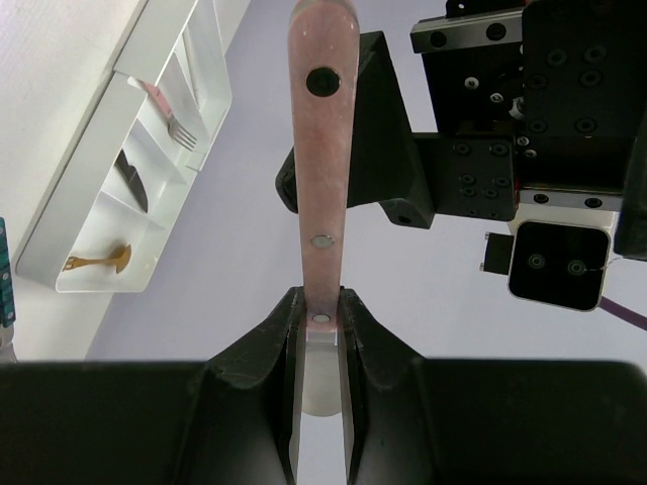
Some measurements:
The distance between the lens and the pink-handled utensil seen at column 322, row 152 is 8.0 cm.
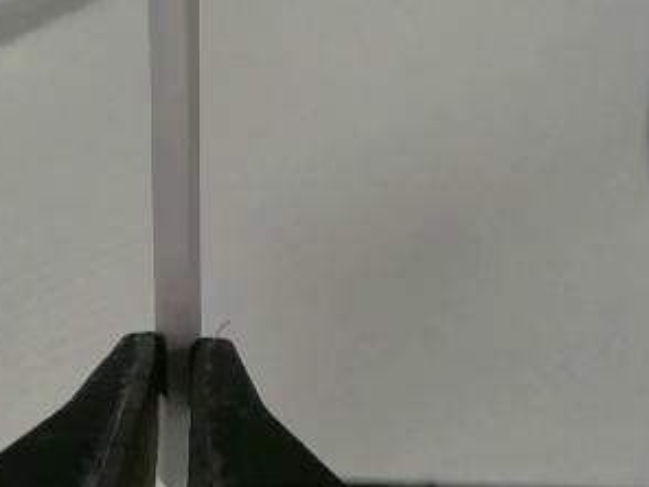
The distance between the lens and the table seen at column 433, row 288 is 35.9 cm.
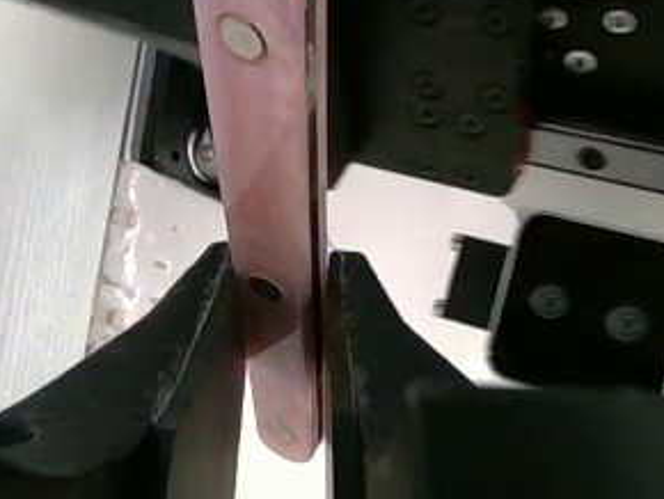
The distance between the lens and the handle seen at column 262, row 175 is 11.4 cm.
